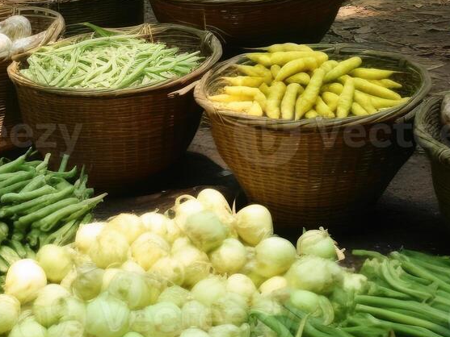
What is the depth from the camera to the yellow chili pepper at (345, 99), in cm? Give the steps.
Edge pixels: (349, 77), (342, 118)
Real span across the view ≈ 17.1 cm
Apparent span = √((349 − 342)² + (118 − 77)²) = 42 px
Focal length ≈ 930 px
Depth = focal length × real span / apparent span = 930 × 17.1 / 42 = 378.6 cm
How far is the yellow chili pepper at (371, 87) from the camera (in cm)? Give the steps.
Edge pixels: (348, 80), (401, 98)
Real span across the view ≈ 24.0 cm
Apparent span = √((401 − 348)² + (98 − 80)²) = 56 px
Depth = focal length × real span / apparent span = 930 × 24.0 / 56 = 398.6 cm
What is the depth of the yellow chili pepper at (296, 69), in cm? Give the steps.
Edge pixels: (275, 75), (319, 61)
Real span across the view ≈ 20.1 cm
Apparent span = √((319 − 275)² + (75 − 61)²) = 46 px
Depth = focal length × real span / apparent span = 930 × 20.1 / 46 = 406.4 cm
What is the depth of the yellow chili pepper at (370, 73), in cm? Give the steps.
Edge pixels: (349, 72), (391, 75)
Real span across the view ≈ 18.6 cm
Apparent span = √((391 − 349)² + (75 − 72)²) = 42 px
Depth = focal length × real span / apparent span = 930 × 18.6 / 42 = 411.9 cm
